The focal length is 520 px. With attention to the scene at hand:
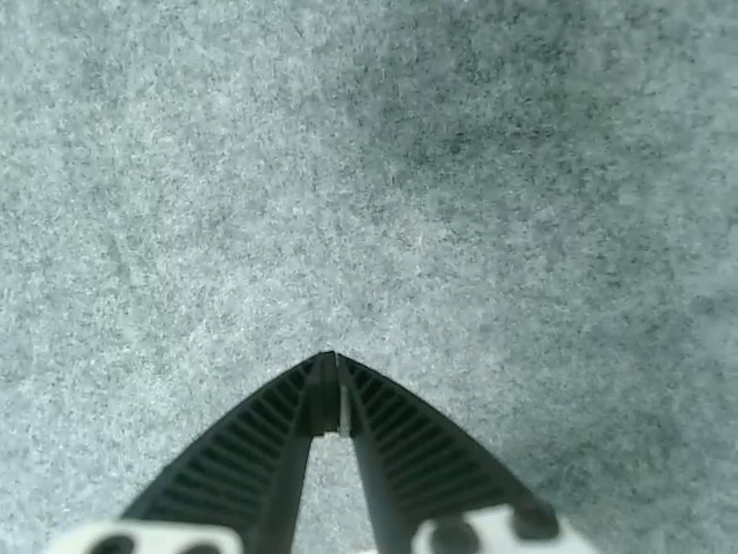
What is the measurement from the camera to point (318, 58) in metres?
0.178

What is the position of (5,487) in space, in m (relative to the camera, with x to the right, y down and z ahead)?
(-0.161, 0.093, 0.230)

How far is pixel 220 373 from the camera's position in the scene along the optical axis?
0.211 meters

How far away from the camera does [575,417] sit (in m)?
0.206

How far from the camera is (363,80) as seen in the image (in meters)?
0.180

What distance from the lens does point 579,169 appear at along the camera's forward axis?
0.609 feet

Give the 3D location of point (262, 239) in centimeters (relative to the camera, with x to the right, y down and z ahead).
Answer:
(-4.0, -1.4, 19.6)

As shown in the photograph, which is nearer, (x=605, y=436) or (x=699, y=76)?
(x=699, y=76)

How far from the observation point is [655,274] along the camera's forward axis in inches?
7.64

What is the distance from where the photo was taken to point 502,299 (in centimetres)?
19.9

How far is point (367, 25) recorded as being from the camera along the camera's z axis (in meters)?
0.175

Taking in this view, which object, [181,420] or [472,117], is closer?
[472,117]

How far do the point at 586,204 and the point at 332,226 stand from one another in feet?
0.304

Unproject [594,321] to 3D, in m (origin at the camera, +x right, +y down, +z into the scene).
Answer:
(0.086, 0.017, 0.199)

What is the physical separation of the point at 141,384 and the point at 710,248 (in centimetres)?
22.6

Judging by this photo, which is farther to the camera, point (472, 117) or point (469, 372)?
point (469, 372)

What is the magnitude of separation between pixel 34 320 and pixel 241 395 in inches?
3.46

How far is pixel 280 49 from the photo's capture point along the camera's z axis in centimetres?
17.8

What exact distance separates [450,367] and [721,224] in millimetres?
111

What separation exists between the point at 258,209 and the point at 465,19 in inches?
3.80

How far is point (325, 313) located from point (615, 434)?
0.405 feet
